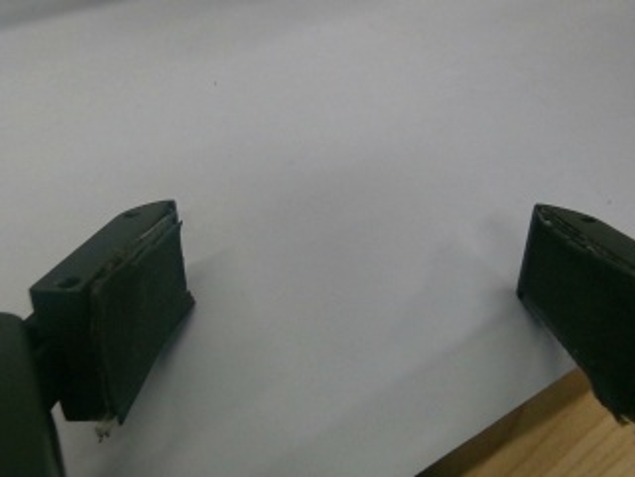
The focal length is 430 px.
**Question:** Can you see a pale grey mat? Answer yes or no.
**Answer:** Yes.

